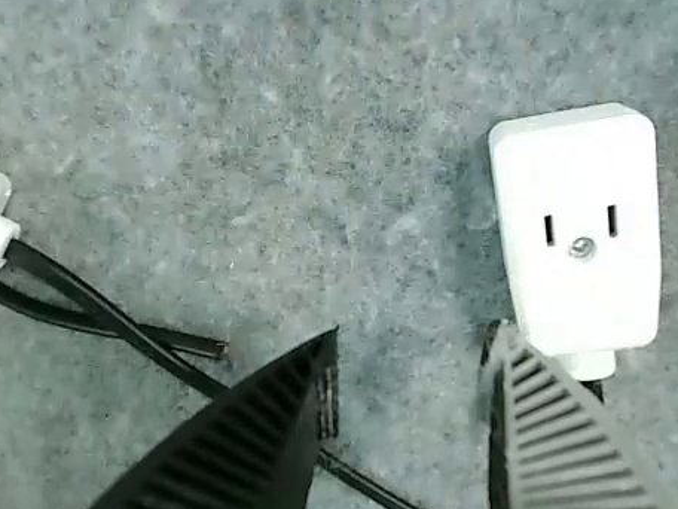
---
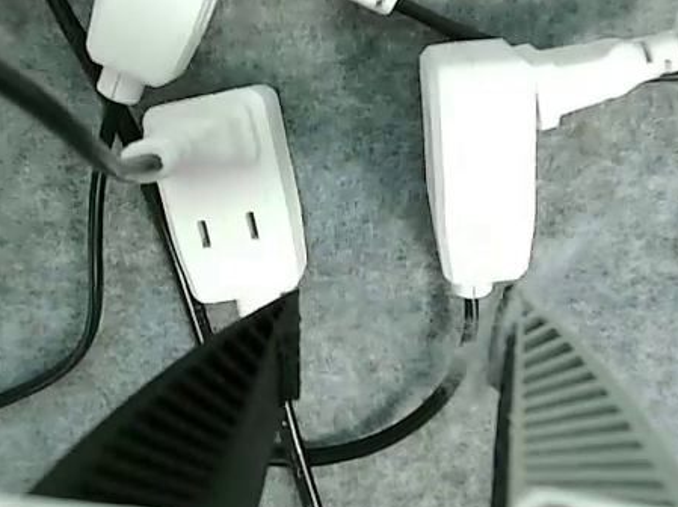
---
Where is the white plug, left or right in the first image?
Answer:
right
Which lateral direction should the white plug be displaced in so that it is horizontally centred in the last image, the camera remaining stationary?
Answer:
right
